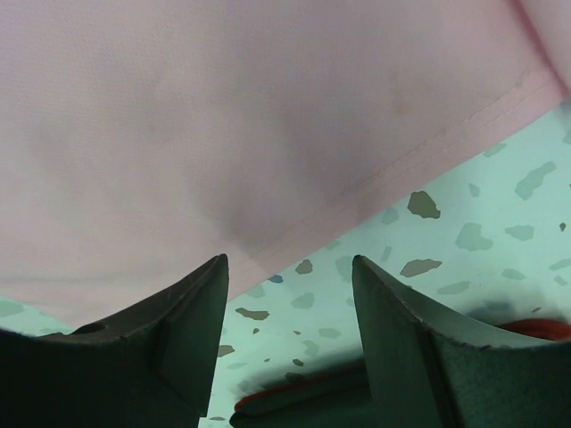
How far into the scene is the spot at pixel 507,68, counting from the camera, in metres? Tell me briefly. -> Somewhere near 0.120 metres.
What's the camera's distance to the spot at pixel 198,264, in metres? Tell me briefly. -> Looks like 0.181 metres.
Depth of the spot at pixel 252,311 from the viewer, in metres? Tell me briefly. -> Estimated at 0.205 metres.
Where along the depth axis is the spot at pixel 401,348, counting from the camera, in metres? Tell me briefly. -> 0.082 metres.
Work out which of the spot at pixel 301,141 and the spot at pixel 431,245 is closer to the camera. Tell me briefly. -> That's the spot at pixel 301,141.
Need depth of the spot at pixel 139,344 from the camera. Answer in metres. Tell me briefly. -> Approximately 0.063 metres.
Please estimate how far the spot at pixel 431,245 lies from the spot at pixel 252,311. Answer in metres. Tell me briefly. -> I'd say 0.105 metres.
